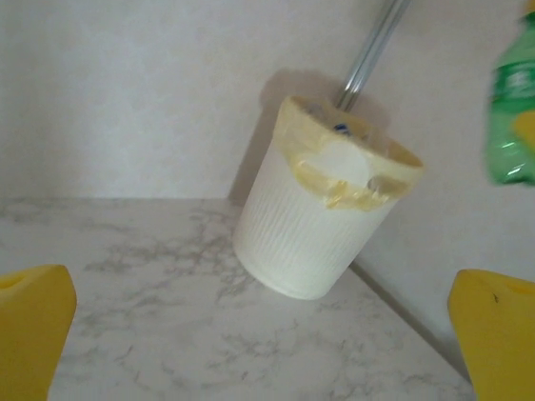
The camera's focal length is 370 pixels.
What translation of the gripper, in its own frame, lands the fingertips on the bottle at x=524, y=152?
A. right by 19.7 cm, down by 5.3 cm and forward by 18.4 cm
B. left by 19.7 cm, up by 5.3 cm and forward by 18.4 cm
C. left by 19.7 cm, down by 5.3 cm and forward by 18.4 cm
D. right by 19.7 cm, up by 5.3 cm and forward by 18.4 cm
A
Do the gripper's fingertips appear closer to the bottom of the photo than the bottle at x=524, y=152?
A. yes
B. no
A
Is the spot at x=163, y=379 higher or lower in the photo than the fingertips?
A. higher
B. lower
B
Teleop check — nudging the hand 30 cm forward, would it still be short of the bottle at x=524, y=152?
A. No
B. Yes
A
